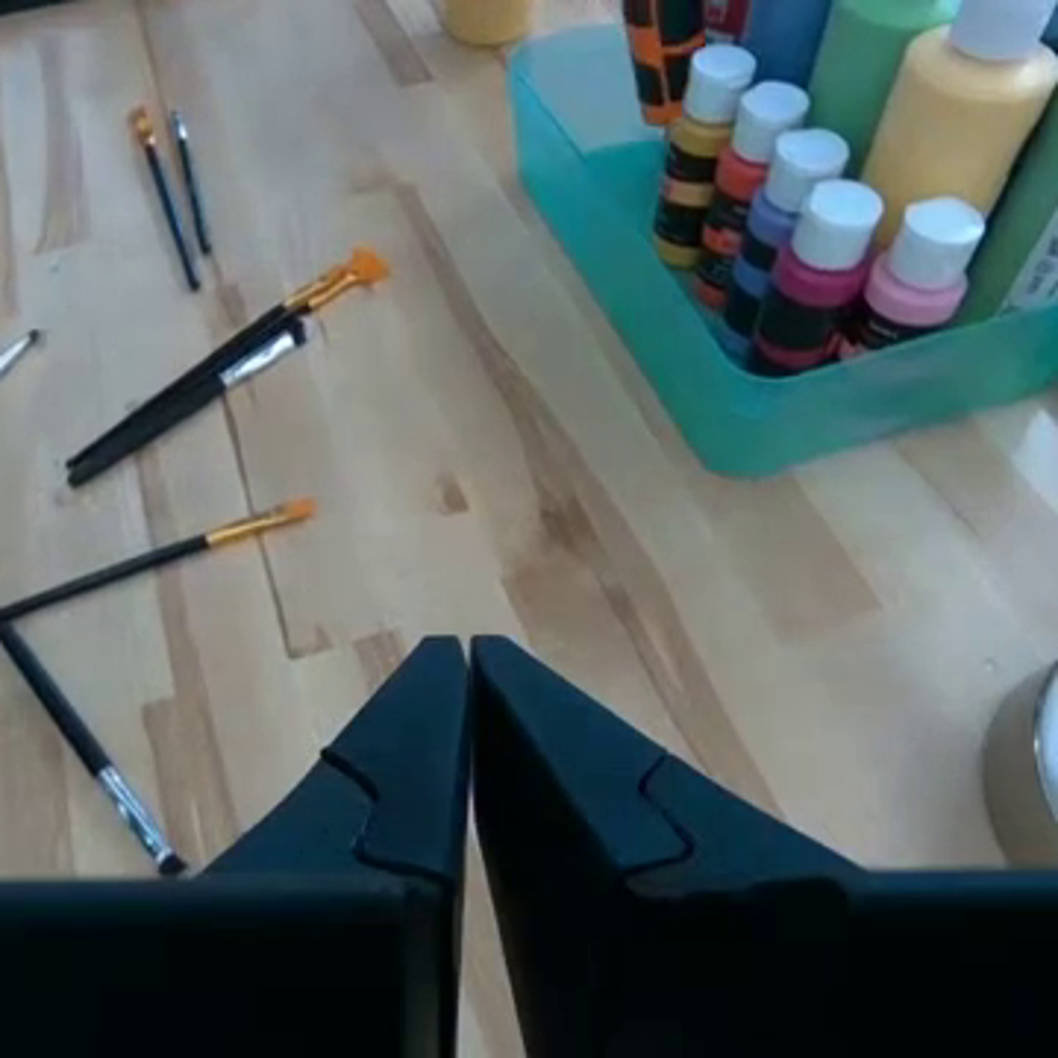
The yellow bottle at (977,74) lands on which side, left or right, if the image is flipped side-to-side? Left.
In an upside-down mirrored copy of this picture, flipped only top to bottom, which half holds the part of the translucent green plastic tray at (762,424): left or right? Right.
